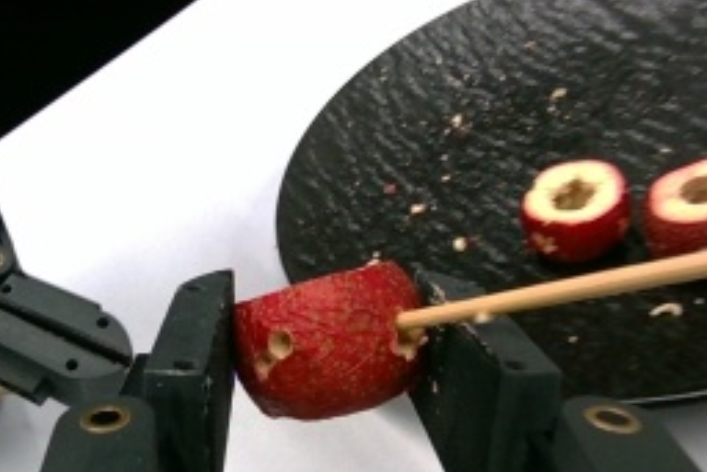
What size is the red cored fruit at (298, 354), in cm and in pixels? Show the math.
Physical span ≈ 2.4 cm
Edges: (240, 370), (395, 329)
Span in the image = √((395 − 240)² + (370 − 329)²) = 160 px
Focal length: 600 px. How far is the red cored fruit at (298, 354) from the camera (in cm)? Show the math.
Depth = focal length × physical span / span in the image = 600 × 2.4 / 160 = 9.0 cm
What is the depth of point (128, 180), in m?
0.363
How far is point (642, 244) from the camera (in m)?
0.169
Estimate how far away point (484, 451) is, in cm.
7.6
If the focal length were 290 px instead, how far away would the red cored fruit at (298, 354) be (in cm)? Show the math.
Depth = focal length × physical span / span in the image = 290 × 2.4 / 160 = 4.3 cm
